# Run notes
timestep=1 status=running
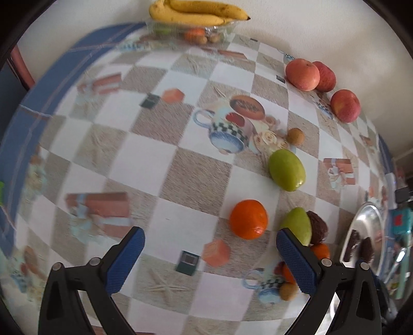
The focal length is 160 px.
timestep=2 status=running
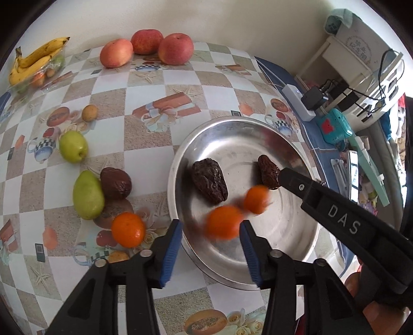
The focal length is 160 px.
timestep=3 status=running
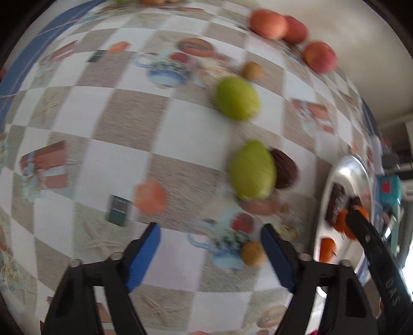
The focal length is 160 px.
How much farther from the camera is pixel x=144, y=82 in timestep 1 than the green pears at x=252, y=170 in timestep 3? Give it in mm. 66mm
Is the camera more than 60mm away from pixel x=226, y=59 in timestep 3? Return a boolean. true
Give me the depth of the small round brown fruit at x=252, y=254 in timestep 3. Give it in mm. 126mm
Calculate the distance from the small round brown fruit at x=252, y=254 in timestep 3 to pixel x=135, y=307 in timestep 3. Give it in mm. 129mm
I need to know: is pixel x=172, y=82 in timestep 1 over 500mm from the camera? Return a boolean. false
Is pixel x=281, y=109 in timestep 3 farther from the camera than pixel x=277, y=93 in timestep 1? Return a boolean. false
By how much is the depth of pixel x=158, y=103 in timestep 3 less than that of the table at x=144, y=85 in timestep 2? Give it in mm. 79mm
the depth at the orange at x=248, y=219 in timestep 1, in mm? 133mm
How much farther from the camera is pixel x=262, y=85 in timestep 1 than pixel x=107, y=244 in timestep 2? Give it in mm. 77mm
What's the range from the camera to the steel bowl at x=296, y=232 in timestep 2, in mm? 209mm
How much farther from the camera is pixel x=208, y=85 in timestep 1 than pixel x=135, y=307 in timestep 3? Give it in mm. 88mm
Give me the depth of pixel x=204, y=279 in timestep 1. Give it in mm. 141mm
